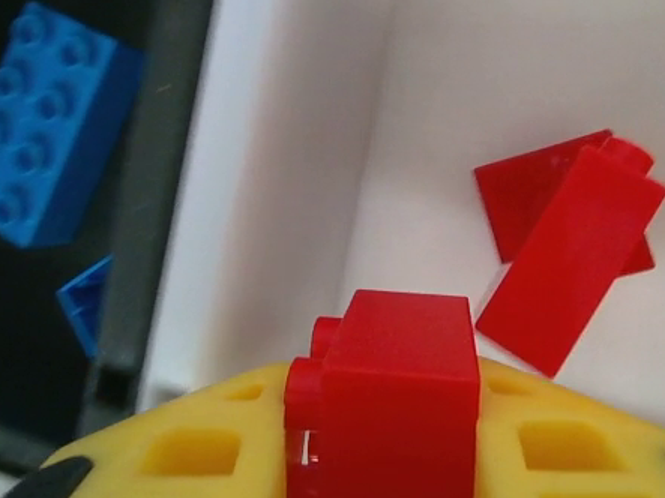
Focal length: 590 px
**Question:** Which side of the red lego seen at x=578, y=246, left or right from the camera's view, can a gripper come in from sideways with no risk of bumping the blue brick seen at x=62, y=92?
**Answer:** right

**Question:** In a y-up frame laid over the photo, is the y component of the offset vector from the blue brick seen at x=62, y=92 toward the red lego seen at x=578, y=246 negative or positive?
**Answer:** negative

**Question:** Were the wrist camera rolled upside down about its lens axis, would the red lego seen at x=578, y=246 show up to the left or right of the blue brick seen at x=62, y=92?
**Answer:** left

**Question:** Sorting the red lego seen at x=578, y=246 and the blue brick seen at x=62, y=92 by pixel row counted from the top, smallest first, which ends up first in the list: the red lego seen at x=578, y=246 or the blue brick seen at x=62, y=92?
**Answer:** the blue brick

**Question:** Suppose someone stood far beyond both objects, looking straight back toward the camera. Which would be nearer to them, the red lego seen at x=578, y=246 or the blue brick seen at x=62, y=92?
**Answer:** the blue brick

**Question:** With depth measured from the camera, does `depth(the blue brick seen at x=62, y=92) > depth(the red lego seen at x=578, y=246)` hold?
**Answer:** yes

